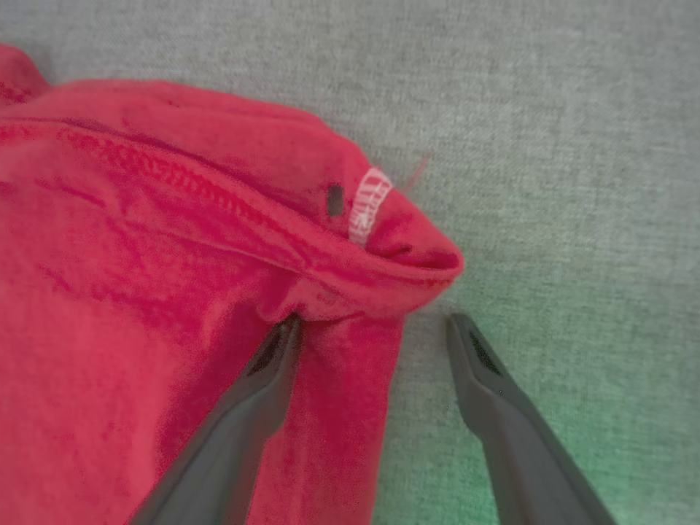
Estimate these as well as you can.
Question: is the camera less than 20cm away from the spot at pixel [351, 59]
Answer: Yes.

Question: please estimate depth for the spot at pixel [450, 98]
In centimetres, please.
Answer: The camera is 10.8cm from the spot at pixel [450, 98].

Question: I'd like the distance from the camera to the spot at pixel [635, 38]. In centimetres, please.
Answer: 9.8cm or so.

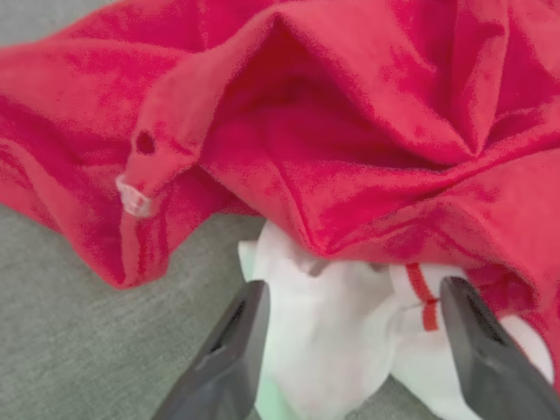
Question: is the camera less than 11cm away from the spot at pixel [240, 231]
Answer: No.

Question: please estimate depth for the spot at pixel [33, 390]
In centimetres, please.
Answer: The camera is 14.0cm from the spot at pixel [33, 390].

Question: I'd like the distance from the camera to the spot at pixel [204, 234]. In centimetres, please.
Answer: 15.8cm or so.

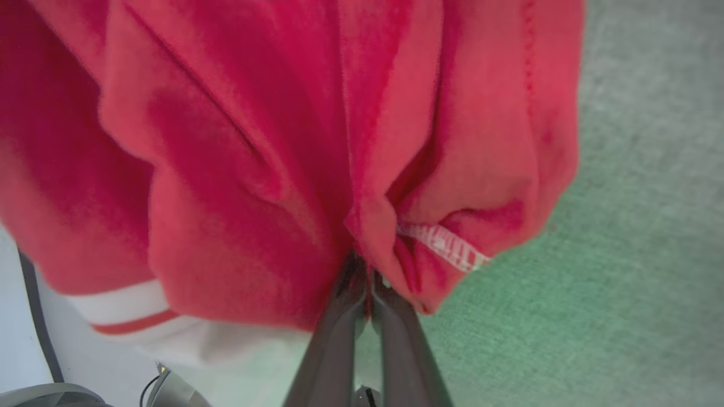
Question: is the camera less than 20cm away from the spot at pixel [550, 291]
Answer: Yes.

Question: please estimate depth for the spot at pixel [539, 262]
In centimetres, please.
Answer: The camera is 8.2cm from the spot at pixel [539, 262].

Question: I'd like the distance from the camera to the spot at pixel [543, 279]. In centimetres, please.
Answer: 8.4cm or so.

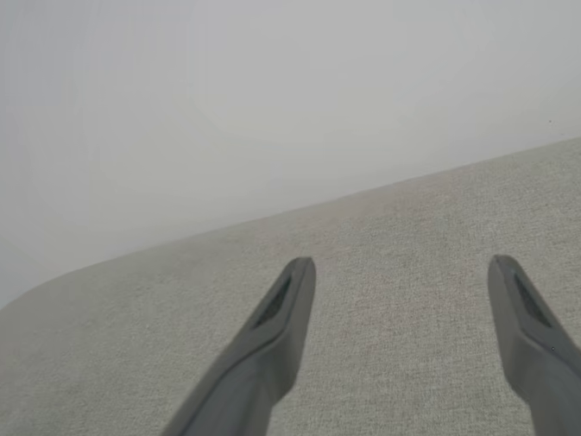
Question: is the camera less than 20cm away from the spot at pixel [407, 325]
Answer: No.

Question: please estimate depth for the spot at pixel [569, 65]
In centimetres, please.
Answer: The camera is 47.6cm from the spot at pixel [569, 65].

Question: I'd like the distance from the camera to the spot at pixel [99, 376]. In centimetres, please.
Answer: 39.9cm or so.

